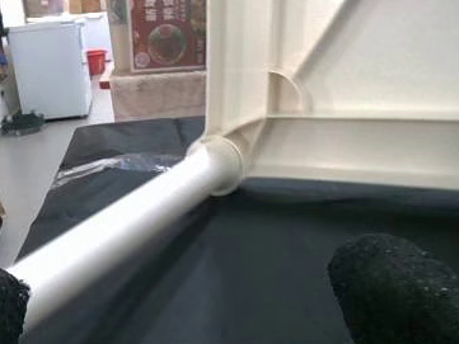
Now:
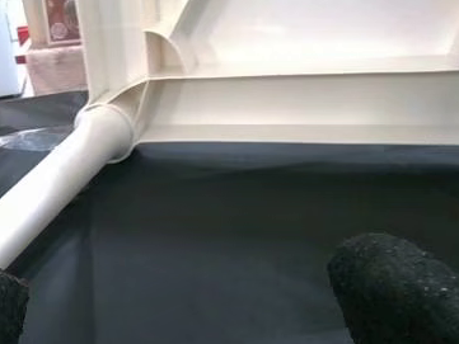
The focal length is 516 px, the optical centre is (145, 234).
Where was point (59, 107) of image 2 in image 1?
[154, 133]
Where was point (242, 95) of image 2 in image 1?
[353, 137]
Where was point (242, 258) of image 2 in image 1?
hidden
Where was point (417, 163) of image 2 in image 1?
out of view
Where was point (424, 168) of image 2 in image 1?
out of view
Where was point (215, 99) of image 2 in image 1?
[326, 139]
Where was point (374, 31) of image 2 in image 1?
out of view
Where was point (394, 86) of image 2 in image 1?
out of view
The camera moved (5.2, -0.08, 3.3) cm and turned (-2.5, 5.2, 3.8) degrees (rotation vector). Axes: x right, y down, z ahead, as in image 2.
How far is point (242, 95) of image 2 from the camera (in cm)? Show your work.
In image 1: (353, 137)
Lens distortion: small
With the camera's turn undone = (353, 137) rotated by (2.5, -5.2, -3.8) degrees = (295, 105)
Disparity in x = 295 - 242 = 53 px
Pixels from centre = 295 - 145 = 150 px
Depth = (focal length * move right - pixels from centre * move ahead) / disparity = (516 * 5.2 - 150 * 3.3) / 53 = (2683.2 - 495) / 53 = 2188.2 / 53 = 41.3 cm
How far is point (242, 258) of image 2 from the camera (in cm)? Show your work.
In image 1: hidden, so can't triangulate
Depth ≈ 29.0 cm
